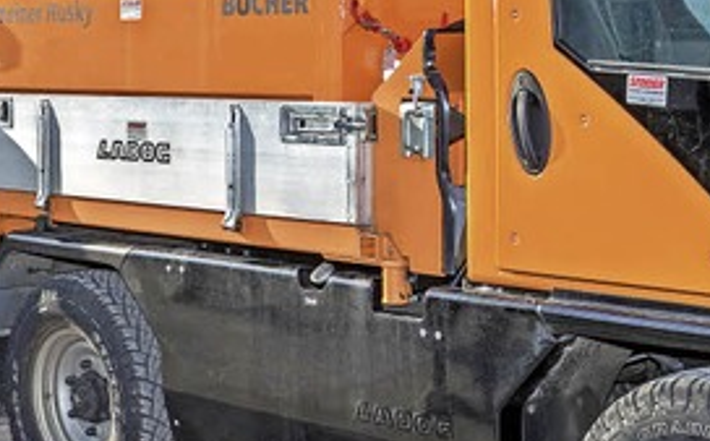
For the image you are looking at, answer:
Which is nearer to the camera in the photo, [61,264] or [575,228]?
[575,228]

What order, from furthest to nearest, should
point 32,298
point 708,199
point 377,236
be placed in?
point 32,298 → point 377,236 → point 708,199

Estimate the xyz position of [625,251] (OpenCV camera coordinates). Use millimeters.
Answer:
(635, 73, 4416)

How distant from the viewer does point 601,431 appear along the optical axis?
4.47 m

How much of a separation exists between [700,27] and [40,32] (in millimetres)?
2716

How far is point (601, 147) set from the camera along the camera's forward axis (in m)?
4.43

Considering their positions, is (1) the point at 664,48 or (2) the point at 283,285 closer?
(1) the point at 664,48

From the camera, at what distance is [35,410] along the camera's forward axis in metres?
6.33

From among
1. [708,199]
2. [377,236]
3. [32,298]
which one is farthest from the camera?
[32,298]

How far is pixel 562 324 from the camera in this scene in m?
4.51

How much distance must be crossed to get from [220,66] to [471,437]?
56.5 inches

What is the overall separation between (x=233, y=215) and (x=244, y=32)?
0.54 metres

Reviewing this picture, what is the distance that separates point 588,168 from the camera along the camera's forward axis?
4.46 m

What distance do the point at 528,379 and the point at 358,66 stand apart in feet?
3.35

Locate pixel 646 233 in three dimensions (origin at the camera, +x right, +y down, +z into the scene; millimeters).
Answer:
(676, 29, 4367)

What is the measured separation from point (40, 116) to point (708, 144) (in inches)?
107

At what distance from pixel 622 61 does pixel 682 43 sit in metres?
0.15

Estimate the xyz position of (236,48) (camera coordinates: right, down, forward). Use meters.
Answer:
(-0.35, -0.51, 5.44)

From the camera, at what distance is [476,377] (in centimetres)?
478

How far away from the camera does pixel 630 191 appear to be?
4384mm

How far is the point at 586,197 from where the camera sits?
14.7ft

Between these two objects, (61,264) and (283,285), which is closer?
(283,285)

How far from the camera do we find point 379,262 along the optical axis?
504 cm
